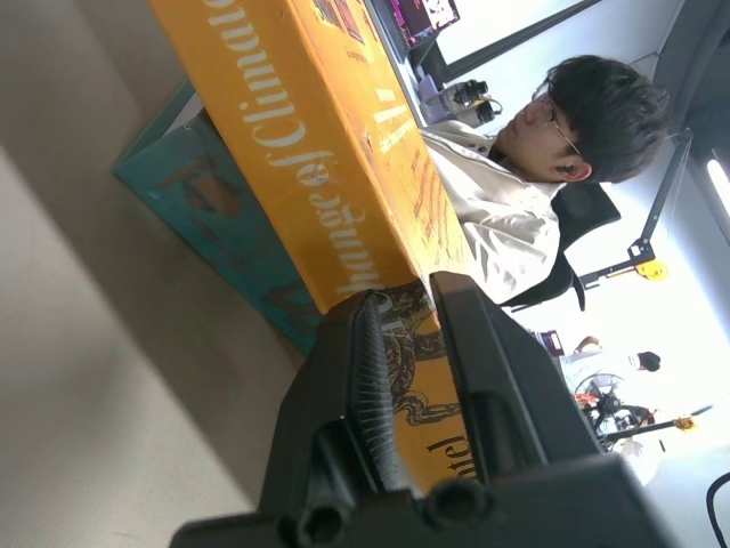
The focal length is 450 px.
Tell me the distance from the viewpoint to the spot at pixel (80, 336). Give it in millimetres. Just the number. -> 98
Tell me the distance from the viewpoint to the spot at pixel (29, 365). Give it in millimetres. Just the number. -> 86
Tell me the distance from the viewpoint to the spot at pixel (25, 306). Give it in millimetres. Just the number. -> 87
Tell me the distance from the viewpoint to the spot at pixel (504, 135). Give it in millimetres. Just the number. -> 872
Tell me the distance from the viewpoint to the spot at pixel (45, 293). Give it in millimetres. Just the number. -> 92
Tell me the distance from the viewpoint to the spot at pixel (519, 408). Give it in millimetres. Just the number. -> 64
